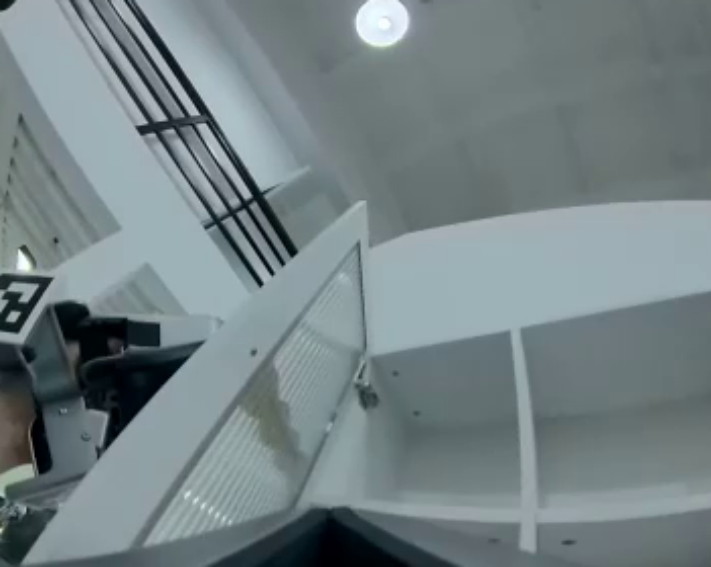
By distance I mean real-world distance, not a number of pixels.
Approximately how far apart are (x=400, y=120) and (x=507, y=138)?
1.471 meters

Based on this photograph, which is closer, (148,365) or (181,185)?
(148,365)

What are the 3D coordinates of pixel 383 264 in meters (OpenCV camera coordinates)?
(0.179, -0.123, 1.968)

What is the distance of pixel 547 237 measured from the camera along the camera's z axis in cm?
127.5

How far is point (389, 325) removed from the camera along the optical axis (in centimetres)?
122.3

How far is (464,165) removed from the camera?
437.2cm

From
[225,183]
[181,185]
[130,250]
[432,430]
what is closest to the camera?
[432,430]

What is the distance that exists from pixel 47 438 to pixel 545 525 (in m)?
0.400

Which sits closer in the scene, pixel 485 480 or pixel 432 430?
pixel 485 480

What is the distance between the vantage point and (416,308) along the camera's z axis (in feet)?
4.081

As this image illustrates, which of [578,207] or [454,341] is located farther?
[578,207]

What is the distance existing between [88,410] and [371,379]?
0.485m

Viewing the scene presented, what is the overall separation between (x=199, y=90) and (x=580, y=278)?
10.929ft

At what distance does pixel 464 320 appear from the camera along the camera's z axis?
0.998 m

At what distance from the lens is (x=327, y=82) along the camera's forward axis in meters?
4.219

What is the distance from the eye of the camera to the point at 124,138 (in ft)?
4.775

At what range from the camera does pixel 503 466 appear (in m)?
0.488

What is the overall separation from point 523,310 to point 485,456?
20.48 inches

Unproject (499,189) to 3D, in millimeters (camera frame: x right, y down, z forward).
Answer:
(2079, -1425, 4387)

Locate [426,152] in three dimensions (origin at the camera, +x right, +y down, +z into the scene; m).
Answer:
(1.018, -1.899, 4.428)

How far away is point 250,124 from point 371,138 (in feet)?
6.399

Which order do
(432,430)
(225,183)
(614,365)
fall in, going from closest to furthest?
1. (614,365)
2. (432,430)
3. (225,183)

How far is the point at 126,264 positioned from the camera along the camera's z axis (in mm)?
1278
